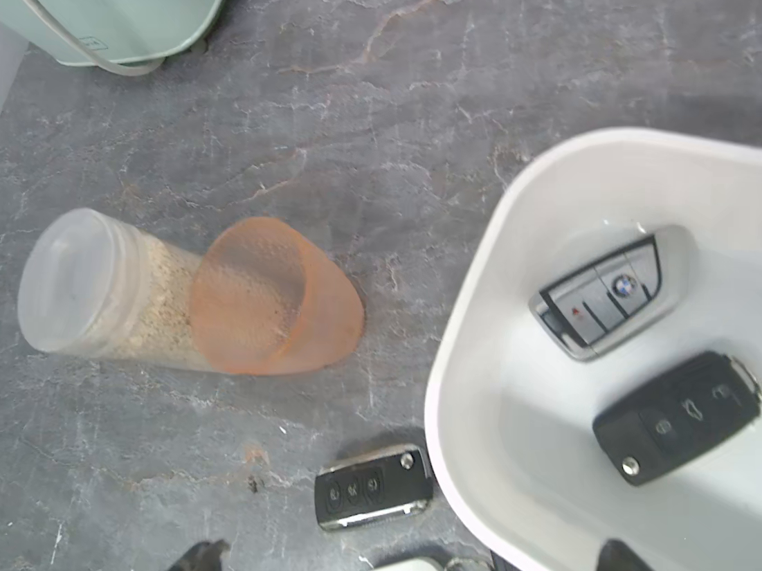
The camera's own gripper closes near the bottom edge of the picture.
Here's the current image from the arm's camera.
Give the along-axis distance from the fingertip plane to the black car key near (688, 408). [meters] 0.094 meters.
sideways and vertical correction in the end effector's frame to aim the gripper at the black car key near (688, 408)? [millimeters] Right 117 millimeters, down 44 millimeters.
